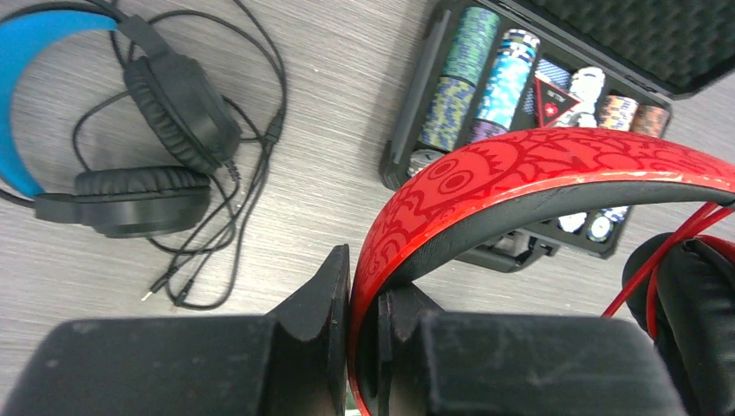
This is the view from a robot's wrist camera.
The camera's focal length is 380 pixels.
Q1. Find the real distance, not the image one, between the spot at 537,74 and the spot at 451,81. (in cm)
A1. The straight-line distance between the spot at 537,74 and the spot at 451,81 is 11.7 cm.

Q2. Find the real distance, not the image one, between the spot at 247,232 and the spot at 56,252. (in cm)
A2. The straight-line distance between the spot at 247,232 and the spot at 56,252 is 17.6 cm.

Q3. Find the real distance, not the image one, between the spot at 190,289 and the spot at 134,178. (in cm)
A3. The straight-line distance between the spot at 190,289 and the spot at 134,178 is 16.1 cm.

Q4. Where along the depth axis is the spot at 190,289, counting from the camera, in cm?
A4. The spot at 190,289 sits 39.4 cm from the camera.

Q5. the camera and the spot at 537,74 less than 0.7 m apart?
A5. yes

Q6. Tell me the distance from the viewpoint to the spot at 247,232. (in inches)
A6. Relative to the camera, the spot at 247,232 sits at a depth of 15.8 in.

